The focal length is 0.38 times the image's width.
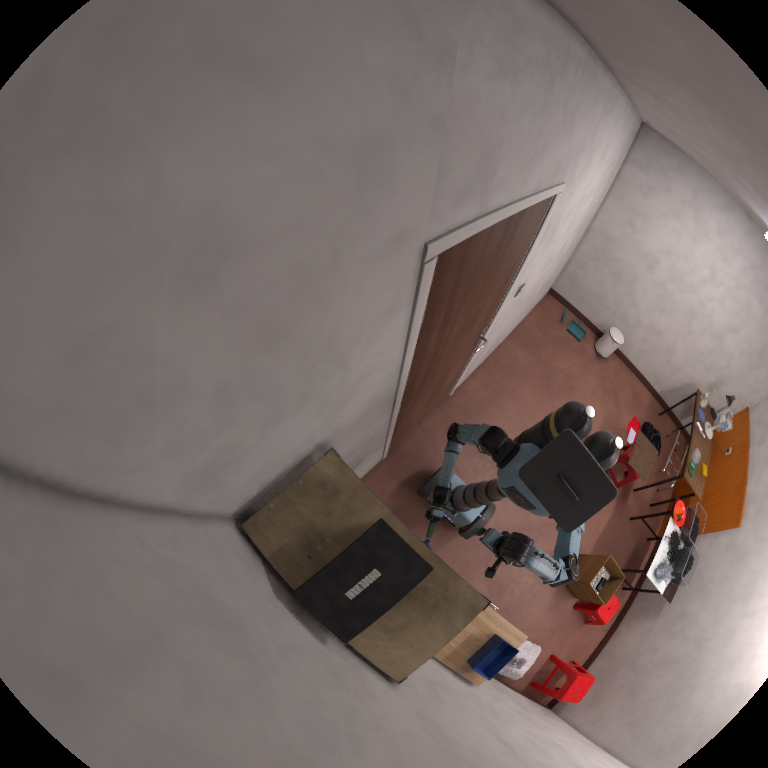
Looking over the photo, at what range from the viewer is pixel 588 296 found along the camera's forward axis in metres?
2.92

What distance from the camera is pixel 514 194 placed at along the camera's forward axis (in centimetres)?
62.1

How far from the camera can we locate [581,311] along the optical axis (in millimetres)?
3136

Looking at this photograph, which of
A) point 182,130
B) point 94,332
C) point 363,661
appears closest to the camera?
point 182,130

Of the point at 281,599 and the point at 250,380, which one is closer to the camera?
the point at 250,380

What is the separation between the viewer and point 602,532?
2059 mm

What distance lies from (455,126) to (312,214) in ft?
0.90

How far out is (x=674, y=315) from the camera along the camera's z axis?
6.678 feet

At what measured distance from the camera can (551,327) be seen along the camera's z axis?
122.46 inches

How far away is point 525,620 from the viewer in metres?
1.73

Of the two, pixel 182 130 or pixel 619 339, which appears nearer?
pixel 182 130

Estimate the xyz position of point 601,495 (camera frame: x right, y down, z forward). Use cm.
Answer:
(63.0, 32.3, 63.6)

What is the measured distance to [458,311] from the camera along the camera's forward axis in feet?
3.35

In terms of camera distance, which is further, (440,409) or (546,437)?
(440,409)

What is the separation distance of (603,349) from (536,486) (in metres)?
3.20

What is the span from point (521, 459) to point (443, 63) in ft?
3.60

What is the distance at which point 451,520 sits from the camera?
6.455 feet

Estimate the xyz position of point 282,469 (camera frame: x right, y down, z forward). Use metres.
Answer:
(-0.308, 0.260, 0.823)

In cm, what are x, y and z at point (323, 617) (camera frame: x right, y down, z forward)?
(-15.4, 59.6, 56.6)

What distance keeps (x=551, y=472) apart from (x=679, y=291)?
10.362 feet

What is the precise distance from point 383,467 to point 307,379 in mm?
1895

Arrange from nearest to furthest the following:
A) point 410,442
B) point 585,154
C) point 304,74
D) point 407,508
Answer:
point 304,74, point 585,154, point 407,508, point 410,442

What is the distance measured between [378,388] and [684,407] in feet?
14.01
